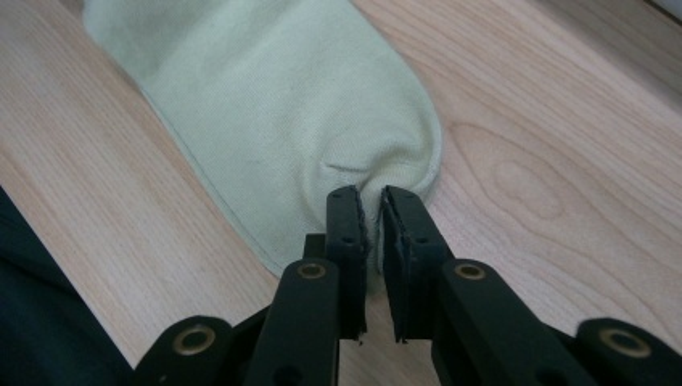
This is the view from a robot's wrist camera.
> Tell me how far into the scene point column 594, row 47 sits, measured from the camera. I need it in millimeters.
121
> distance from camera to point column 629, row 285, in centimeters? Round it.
10
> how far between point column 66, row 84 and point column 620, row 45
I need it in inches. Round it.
8
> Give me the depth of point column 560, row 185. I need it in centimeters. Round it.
11
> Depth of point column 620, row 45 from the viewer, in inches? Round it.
5
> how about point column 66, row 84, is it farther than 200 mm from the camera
Nope.
